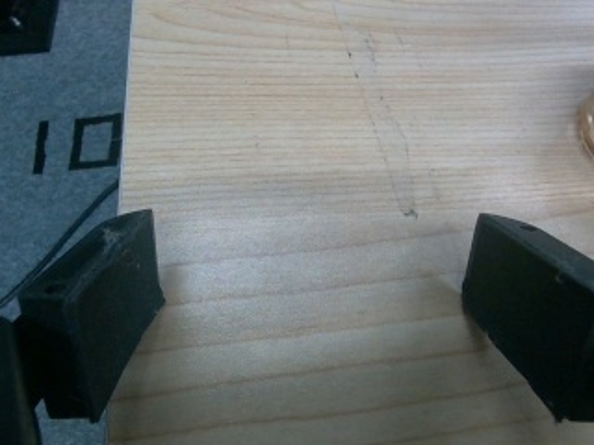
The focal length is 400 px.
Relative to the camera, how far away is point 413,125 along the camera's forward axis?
0.427ft

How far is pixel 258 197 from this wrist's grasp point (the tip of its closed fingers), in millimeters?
21

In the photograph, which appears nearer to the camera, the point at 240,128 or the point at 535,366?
the point at 535,366

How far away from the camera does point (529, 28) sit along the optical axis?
6.05 inches

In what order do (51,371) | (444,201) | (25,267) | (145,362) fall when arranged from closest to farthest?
(51,371), (145,362), (444,201), (25,267)

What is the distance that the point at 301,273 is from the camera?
10.6 cm

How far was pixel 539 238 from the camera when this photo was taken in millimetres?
79

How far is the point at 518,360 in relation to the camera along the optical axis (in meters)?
0.077

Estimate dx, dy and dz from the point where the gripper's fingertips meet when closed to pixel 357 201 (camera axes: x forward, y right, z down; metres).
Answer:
(0.003, 0.014, -0.014)

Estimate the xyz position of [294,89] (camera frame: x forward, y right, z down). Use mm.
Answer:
(135, -1, -44)

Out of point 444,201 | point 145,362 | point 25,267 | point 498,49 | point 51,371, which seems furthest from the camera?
point 25,267

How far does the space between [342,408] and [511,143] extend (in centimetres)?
9.5

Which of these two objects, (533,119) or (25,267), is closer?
(533,119)

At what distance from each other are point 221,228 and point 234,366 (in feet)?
0.120

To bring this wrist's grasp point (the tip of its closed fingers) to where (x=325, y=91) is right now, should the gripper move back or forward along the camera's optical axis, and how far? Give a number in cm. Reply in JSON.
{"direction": "forward", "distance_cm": 2.1}

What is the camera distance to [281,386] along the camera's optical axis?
0.306 feet

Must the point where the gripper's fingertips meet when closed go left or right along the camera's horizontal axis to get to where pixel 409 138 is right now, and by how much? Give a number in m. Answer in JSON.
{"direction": "right", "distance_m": 0.032}

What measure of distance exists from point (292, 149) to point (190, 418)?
3.08 inches

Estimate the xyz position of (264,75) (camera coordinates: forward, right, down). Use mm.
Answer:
(137, -11, -50)

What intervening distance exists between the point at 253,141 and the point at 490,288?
0.077 m

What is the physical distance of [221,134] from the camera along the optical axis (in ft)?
0.410

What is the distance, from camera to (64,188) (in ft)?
2.639

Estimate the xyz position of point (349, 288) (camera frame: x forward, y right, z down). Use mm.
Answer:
(105, 13, 17)

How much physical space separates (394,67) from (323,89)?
0.089 ft

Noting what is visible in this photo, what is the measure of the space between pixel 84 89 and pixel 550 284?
41.96 inches

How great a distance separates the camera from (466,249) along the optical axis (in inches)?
4.40

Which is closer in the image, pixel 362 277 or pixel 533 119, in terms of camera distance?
pixel 362 277
